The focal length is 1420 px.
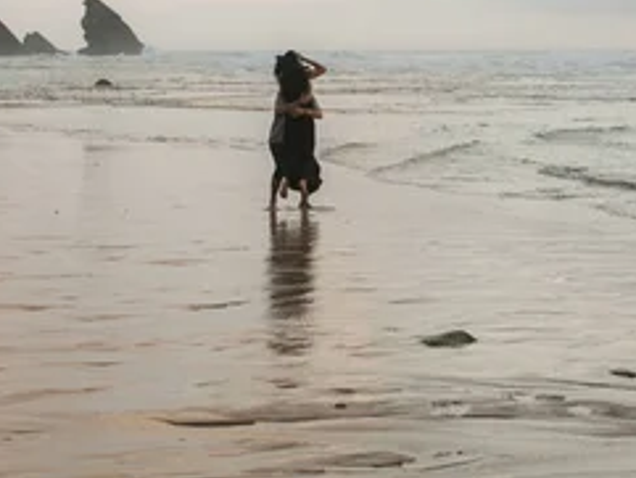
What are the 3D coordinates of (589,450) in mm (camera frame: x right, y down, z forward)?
(1179, 919, 6082)

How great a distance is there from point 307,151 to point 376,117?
20.9 m

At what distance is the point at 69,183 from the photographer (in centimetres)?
1912

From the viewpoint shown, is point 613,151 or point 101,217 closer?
point 101,217

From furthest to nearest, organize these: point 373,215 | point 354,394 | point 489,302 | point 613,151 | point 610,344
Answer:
point 613,151 → point 373,215 → point 489,302 → point 610,344 → point 354,394

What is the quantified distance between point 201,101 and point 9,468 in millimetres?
41123

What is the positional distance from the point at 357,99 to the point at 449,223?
3341 cm

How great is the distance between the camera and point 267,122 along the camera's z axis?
35576 mm

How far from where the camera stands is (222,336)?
8743mm

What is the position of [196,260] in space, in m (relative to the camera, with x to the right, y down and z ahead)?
(-1.03, 0.18, 12.30)

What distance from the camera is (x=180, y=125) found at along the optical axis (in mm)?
33907

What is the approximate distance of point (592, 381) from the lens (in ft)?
24.5

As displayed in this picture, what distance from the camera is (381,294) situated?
10.6 m

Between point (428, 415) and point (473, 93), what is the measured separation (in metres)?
45.8

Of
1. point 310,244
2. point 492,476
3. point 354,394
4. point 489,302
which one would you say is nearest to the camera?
point 492,476

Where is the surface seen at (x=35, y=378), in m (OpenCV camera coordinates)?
(-1.42, 0.71, 7.39)

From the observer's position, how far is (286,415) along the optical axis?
6650mm

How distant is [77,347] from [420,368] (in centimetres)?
200

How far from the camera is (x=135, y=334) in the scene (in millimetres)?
8761

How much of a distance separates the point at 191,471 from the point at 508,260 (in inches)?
283

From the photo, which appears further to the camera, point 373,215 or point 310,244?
point 373,215

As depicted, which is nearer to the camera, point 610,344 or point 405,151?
point 610,344

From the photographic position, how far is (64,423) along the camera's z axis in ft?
21.1
